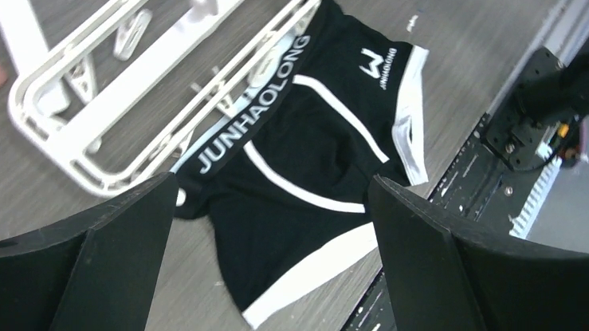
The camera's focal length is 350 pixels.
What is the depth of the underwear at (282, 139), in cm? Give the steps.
Physical size ≈ 18.1 cm
Endpoints: (236, 100), (365, 210)
Size in pixels = sqrt((365 - 236)^2 + (210 - 100)^2) = 170 px
Depth = focal length * physical size / size in pixels = 350 * 18.1 / 170 = 37.3 cm
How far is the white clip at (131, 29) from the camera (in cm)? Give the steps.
Physical size ≈ 5.8 cm
Endpoints: (116, 58), (141, 10)
Size in pixels = sqrt((141 - 116)^2 + (58 - 10)^2) = 54 px
Depth = focal length * physical size / size in pixels = 350 * 5.8 / 54 = 37.6 cm
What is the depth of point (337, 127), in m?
0.384
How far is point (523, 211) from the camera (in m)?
0.427
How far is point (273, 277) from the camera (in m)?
0.331
